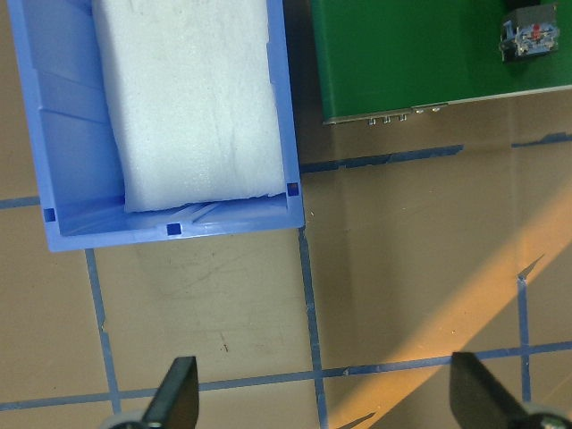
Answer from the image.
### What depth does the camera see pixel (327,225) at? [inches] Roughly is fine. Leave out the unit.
18

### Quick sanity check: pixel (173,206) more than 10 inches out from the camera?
Yes.

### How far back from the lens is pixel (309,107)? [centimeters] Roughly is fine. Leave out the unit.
44

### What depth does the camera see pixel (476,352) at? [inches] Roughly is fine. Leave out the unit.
19

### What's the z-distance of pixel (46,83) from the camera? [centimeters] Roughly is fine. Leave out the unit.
32

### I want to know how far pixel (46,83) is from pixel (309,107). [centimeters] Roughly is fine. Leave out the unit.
24

